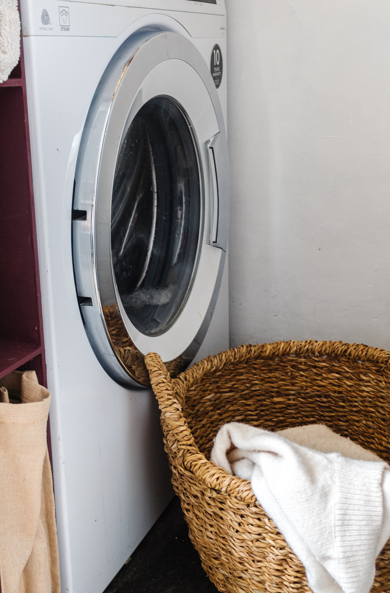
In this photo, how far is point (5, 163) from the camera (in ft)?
3.40

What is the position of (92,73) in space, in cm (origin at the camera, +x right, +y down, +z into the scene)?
(-16, -34, 112)

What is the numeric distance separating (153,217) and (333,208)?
1.59 ft

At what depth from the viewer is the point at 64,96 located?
3.49 ft

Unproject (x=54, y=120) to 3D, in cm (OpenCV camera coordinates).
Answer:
(-20, -25, 105)

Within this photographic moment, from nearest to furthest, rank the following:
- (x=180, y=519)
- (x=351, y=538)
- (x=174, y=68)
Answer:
(x=351, y=538) < (x=174, y=68) < (x=180, y=519)

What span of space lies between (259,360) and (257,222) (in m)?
0.36

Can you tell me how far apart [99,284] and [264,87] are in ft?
2.58

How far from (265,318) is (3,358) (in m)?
0.93

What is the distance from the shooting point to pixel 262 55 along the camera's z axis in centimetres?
168

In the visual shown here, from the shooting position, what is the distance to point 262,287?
6.07ft

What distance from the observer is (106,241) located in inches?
45.0

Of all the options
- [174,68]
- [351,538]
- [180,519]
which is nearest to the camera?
[351,538]

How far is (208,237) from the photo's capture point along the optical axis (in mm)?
1576

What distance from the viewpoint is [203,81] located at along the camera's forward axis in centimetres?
145

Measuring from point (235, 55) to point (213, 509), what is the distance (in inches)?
40.6

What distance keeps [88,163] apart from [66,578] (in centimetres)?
68

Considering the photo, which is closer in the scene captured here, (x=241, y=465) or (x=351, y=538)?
(x=351, y=538)

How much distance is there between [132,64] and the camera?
1.17 metres

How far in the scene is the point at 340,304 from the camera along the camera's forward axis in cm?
178

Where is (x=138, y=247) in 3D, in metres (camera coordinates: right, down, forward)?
(-0.11, -0.10, 1.43)

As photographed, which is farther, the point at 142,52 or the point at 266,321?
the point at 266,321

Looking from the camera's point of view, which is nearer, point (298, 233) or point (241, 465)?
point (241, 465)
